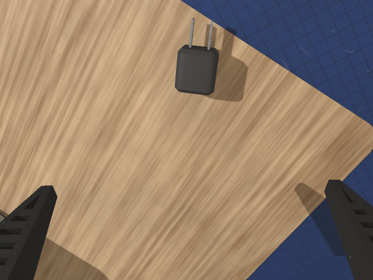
### Could you estimate how far the spot at pixel (x=202, y=28) is from the camera? Measure in inches. Tell me briefly.
Maybe 9.2 inches.

### How far does the charger at (x=196, y=67) lie from the point of view of this shot? Measure in inches. Tell me briefly.
Maybe 8.6 inches.

### the depth at the spot at pixel (x=31, y=129)? Measure in inches. Tell me briefly.
11.1 inches from the camera.

### Please report the distance between the lens and the spot at pixel (x=315, y=7). Measure in inches. Tell me briefly.
8.7 inches from the camera.

### Give me the range from the camera to the spot at pixel (x=335, y=75). Measure in inches. Answer in a sentence.
The depth is 9.4 inches.

